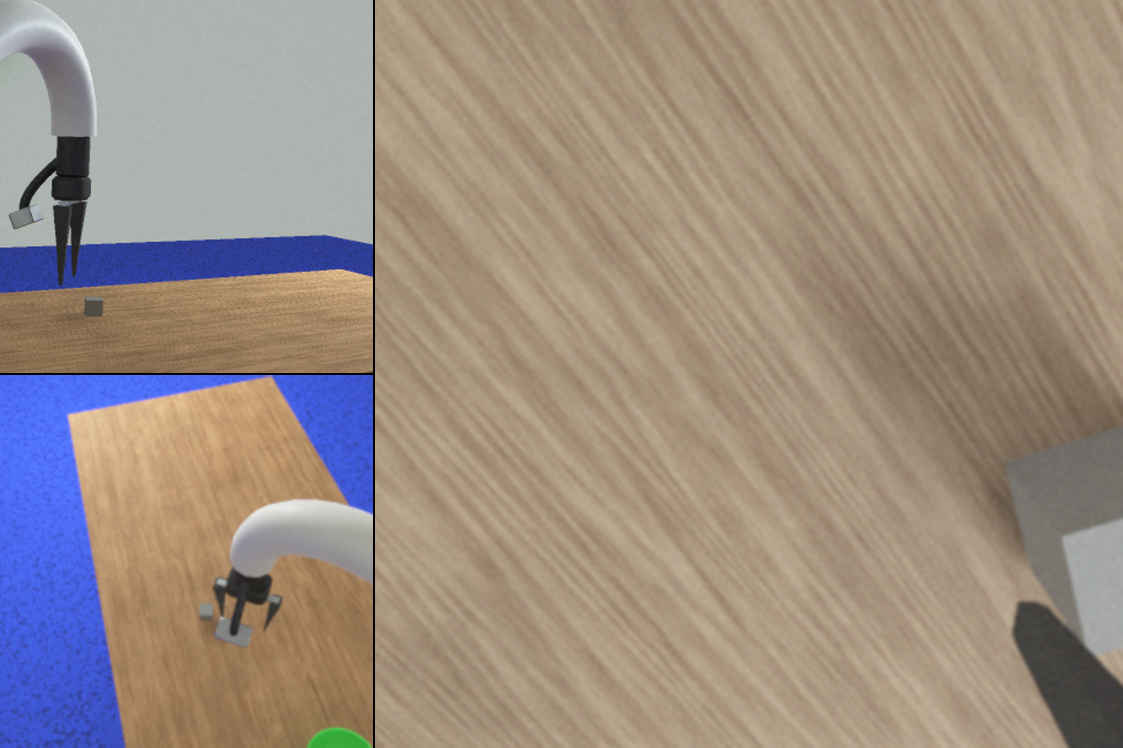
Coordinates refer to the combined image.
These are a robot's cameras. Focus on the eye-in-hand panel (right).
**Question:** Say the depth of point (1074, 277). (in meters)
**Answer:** 0.148 meters

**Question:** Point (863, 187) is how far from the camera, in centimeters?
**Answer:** 13.9 centimeters

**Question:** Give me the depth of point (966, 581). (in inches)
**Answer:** 6.6 inches

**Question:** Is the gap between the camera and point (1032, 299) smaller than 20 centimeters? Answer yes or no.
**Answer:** yes

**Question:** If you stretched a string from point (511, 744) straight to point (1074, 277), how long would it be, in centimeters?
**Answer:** 14.0 centimeters

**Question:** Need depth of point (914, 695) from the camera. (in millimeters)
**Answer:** 178 millimeters

